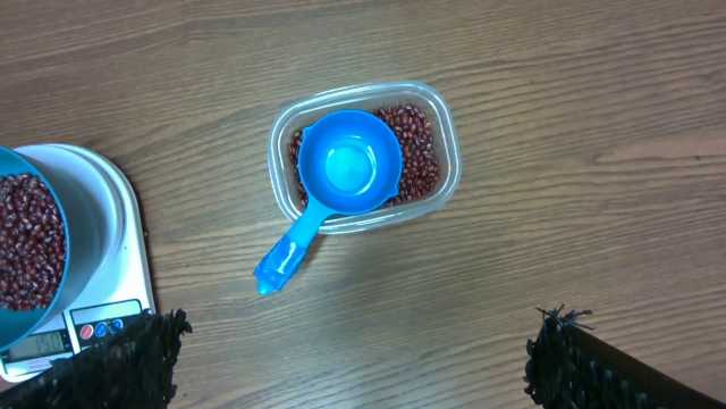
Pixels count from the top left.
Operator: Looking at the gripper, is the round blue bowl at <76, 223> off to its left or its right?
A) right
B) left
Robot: B
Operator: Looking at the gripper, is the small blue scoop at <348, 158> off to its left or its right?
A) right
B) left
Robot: B
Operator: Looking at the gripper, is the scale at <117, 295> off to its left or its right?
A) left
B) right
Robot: A
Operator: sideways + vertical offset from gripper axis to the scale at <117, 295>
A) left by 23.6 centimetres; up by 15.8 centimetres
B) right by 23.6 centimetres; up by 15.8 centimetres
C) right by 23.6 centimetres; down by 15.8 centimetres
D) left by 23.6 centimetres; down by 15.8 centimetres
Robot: D
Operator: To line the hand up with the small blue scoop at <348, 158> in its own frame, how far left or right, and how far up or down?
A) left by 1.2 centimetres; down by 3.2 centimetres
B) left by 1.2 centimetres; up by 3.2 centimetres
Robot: A
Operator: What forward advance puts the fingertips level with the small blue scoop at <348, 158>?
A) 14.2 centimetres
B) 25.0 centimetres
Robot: B
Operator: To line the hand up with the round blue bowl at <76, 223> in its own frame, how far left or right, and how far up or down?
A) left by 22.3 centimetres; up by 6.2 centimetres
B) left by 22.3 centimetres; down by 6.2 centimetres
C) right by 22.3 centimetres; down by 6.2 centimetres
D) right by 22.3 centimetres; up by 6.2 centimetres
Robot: B
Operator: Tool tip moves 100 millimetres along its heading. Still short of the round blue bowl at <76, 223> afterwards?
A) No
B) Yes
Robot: B
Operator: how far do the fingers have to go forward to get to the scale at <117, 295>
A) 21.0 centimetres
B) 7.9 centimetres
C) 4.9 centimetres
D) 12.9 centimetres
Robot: A
